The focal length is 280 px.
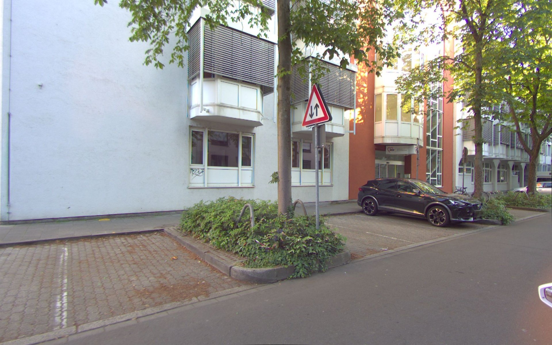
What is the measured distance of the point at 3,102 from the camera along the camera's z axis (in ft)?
23.7

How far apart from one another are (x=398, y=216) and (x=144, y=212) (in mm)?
9121

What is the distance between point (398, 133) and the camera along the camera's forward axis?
16.6m

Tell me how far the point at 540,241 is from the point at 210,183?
9.77 m

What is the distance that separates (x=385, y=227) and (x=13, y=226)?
993 cm

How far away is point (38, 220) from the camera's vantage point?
301 inches

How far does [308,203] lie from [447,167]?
15825 mm

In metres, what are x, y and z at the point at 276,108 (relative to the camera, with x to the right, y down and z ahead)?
(-0.04, -1.18, 5.26)

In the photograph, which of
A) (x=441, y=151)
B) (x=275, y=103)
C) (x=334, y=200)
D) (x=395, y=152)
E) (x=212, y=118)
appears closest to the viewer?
(x=275, y=103)

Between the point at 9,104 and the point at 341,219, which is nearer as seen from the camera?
the point at 9,104

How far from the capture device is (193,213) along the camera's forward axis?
6675mm

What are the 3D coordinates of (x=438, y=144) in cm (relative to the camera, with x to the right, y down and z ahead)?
(1280, -229, 2256)

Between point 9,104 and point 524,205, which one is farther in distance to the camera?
point 524,205

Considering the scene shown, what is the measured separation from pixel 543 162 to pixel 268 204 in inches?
2097

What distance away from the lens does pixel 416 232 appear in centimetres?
801

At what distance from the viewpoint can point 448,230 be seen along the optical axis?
833 cm

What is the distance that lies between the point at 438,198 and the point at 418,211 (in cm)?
87

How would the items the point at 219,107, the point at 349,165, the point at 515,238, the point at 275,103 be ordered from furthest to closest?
1. the point at 349,165
2. the point at 219,107
3. the point at 515,238
4. the point at 275,103

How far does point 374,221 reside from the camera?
9.64 metres

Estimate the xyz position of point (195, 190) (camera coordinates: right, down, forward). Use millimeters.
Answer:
(-2986, 542, 10245)

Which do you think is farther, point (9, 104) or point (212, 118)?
point (212, 118)

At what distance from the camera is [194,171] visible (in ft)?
33.8

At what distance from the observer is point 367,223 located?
9.05 m
